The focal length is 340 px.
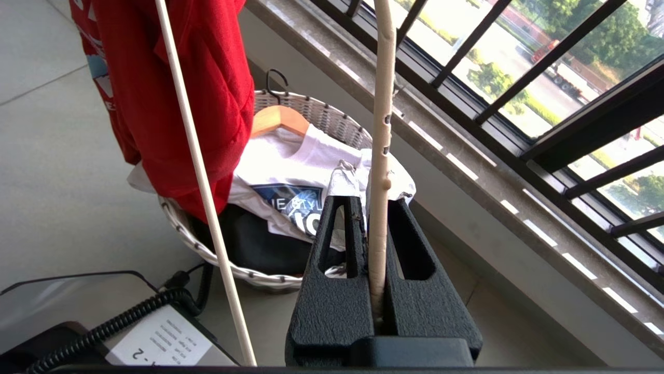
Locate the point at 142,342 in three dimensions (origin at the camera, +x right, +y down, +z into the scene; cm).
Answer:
(-27.1, 21.8, 47.0)

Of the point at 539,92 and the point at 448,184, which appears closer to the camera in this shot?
the point at 539,92

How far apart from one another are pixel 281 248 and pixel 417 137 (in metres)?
0.43

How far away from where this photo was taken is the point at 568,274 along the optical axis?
2.495ft

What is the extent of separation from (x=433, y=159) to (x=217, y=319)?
1.980 ft

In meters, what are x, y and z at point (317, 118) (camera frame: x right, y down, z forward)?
(-0.032, -0.134, 0.657)

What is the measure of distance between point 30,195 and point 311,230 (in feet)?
2.17

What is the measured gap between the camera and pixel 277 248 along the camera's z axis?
20.38 inches

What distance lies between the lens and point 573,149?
70.6cm

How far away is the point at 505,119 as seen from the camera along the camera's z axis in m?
0.79

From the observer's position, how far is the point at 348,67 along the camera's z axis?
79.3 centimetres

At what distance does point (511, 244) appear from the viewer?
0.83 m

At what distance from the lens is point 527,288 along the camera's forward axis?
901 millimetres

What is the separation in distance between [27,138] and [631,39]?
48.94 inches

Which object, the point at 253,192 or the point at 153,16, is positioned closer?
the point at 153,16

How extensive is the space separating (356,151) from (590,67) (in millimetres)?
475

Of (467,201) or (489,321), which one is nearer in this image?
(467,201)

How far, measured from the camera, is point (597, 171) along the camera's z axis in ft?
2.37

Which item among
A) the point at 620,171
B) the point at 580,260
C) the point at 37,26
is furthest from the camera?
the point at 37,26

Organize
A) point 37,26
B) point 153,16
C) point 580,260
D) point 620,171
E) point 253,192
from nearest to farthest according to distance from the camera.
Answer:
point 153,16, point 253,192, point 620,171, point 580,260, point 37,26

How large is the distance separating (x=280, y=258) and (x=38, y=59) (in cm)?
88.3

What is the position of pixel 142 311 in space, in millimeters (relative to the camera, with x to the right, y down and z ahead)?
(-270, 175, 470)

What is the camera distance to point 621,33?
0.57 m
